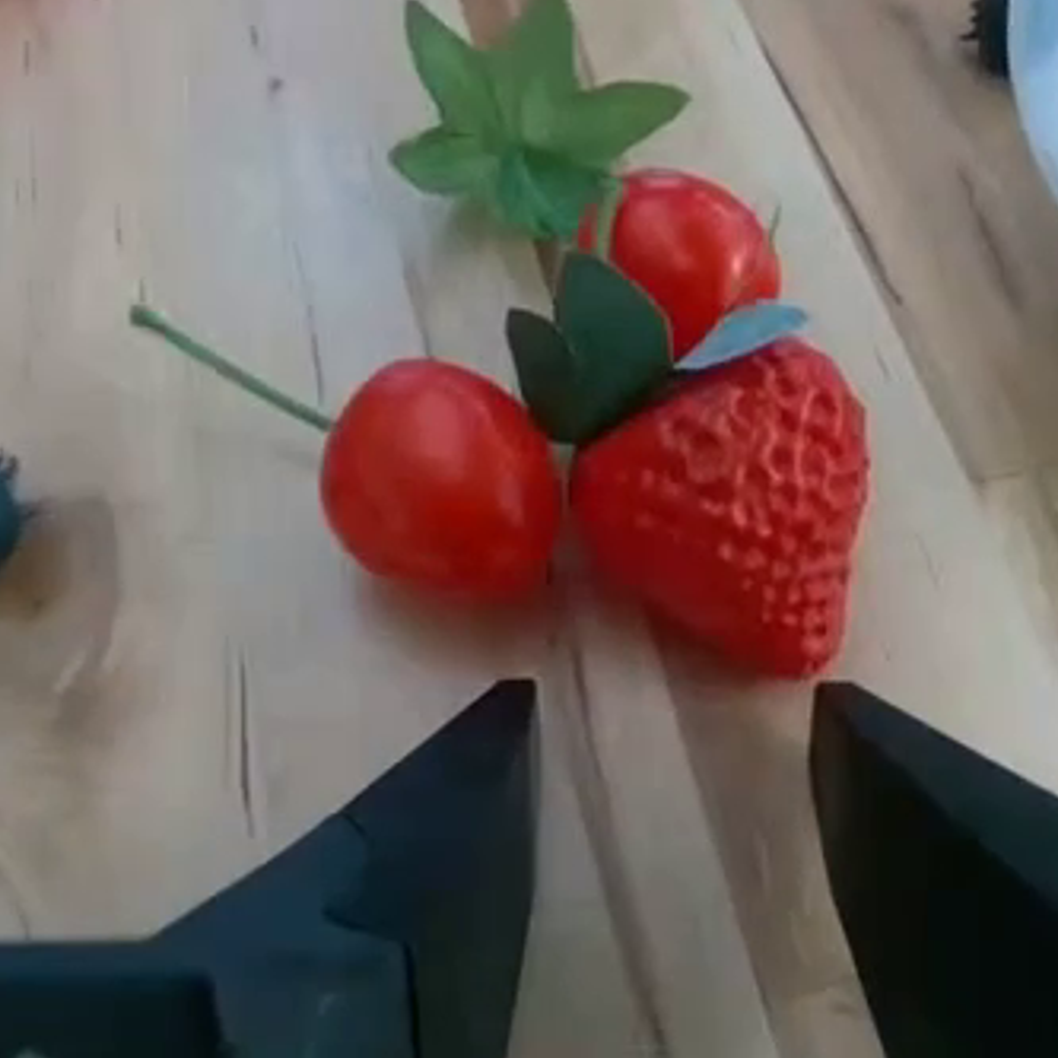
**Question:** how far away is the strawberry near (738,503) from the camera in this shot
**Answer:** 10.2 centimeters

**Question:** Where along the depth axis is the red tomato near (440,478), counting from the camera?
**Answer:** 10.2 centimeters

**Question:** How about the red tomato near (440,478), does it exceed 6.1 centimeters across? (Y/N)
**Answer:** N

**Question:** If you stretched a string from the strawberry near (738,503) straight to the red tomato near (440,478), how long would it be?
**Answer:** 3.0 centimeters

